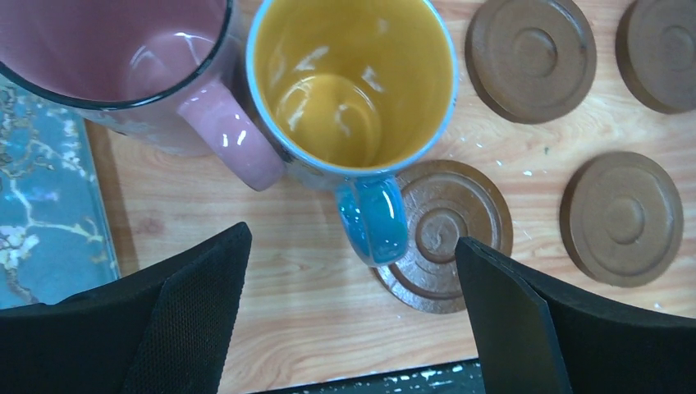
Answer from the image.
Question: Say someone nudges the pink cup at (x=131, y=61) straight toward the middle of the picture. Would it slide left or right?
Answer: right

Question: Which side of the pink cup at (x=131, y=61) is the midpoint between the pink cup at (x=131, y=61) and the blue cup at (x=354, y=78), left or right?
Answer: right

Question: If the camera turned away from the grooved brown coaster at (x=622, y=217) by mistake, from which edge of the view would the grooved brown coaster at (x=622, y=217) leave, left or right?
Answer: right

